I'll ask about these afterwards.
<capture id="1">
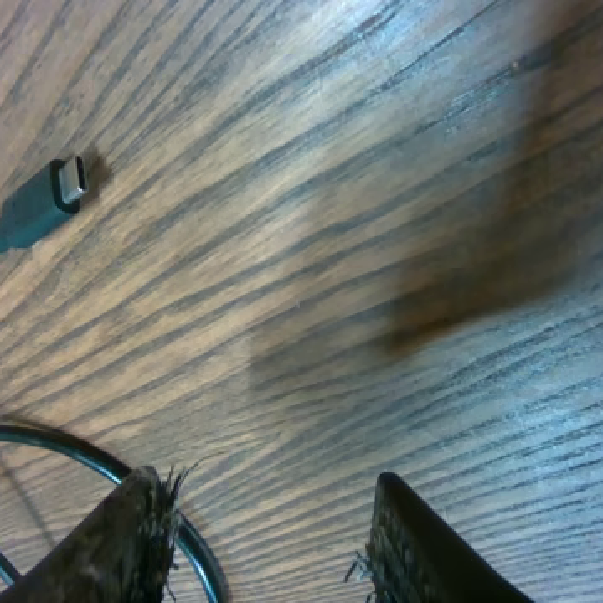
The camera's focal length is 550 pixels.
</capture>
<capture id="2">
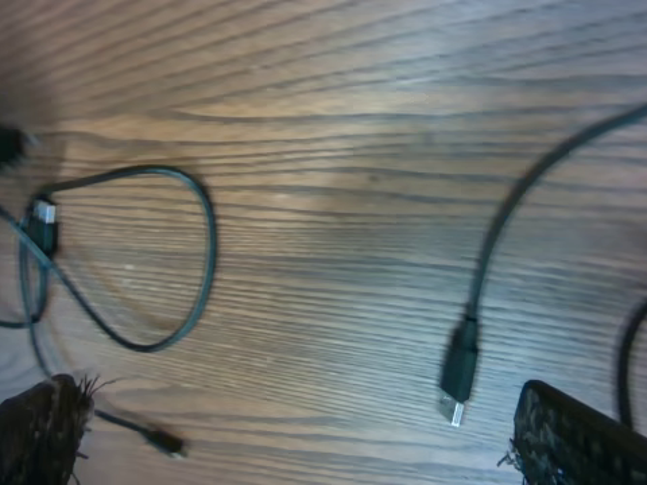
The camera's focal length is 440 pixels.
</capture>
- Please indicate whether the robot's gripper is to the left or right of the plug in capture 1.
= right
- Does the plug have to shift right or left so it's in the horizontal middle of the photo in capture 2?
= left
